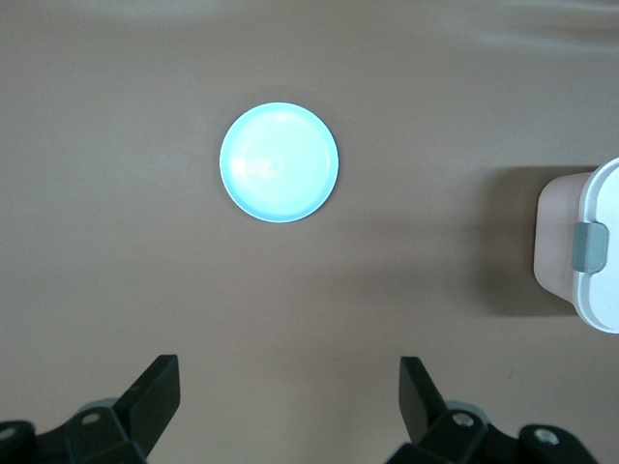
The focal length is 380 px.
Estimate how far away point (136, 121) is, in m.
0.588
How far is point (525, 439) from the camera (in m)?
0.096
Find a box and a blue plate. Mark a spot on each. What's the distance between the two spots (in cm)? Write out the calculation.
Box: at (594, 246), depth ≈ 47.7 cm
Blue plate: at (280, 163), depth ≈ 59.7 cm
Offset in the image plane ≈ 43.2 cm
Depth offset = 59.7 - 47.7 = 12.0 cm
Total distance = √(offset in the image plane² + depth offset²) = √(43.2² + 12.0²) = 44.8 cm
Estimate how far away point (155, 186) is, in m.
0.601
